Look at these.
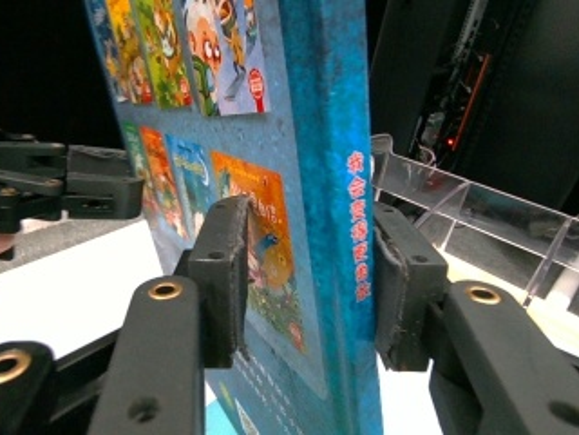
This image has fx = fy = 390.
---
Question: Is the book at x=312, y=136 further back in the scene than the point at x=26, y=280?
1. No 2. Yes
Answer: 1. No

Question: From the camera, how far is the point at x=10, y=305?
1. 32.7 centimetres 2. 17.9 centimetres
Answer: 1. 32.7 centimetres

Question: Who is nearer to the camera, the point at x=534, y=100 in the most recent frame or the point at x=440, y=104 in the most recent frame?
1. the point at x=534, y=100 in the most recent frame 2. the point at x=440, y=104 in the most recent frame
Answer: 1. the point at x=534, y=100 in the most recent frame

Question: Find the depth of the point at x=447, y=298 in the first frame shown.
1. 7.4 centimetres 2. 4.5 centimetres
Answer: 1. 7.4 centimetres

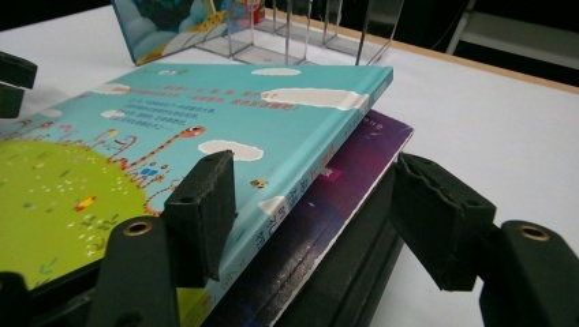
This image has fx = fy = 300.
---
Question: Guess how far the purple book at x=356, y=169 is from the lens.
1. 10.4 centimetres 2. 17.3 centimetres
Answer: 2. 17.3 centimetres

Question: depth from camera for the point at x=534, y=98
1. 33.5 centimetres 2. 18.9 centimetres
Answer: 1. 33.5 centimetres

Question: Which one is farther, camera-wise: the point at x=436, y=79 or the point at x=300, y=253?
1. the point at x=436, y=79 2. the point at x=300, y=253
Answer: 1. the point at x=436, y=79

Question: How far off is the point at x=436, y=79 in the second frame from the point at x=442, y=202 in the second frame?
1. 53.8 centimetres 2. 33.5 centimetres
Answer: 2. 33.5 centimetres

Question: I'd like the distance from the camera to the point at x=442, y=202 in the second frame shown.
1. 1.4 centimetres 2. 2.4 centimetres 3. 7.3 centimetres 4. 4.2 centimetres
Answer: 3. 7.3 centimetres

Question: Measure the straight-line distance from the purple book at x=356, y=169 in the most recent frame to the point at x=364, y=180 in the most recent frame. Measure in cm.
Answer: 0.9 centimetres

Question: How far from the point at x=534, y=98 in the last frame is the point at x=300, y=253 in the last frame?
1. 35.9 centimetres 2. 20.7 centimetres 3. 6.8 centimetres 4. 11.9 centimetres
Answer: 1. 35.9 centimetres

